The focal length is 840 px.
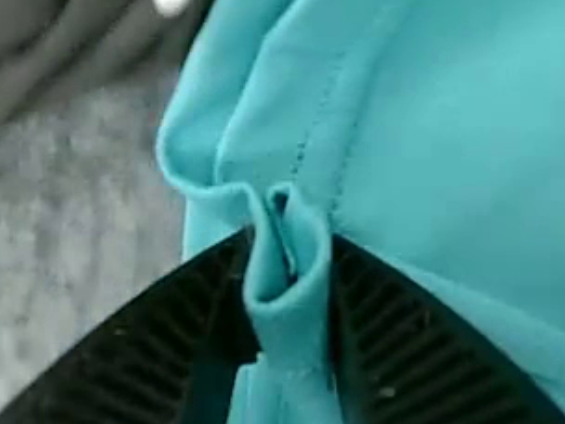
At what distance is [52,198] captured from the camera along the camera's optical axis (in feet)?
0.463

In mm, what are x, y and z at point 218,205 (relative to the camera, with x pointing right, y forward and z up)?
(-10, 130, 1)

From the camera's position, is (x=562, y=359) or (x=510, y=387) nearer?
(x=510, y=387)

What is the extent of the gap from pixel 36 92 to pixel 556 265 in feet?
0.279

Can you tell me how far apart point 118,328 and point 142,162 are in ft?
0.129

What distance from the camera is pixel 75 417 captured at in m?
0.093

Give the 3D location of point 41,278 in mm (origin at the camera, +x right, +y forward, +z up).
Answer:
(-40, 145, -11)

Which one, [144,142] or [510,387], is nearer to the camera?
[510,387]

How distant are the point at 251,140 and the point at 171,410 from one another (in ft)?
0.151

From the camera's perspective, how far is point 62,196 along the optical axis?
14.1 centimetres

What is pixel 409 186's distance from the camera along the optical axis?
127mm

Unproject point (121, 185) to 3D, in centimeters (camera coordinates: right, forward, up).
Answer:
(-2.6, 14.0, 0.4)

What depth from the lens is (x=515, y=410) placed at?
9.2 centimetres

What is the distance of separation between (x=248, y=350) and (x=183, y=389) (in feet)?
0.081

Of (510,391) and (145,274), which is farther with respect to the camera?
(145,274)

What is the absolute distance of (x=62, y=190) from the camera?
14.1 centimetres

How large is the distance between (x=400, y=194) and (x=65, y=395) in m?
0.057

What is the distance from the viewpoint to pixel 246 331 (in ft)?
0.388

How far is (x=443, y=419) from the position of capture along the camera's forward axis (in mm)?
91

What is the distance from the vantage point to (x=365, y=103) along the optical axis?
0.125m
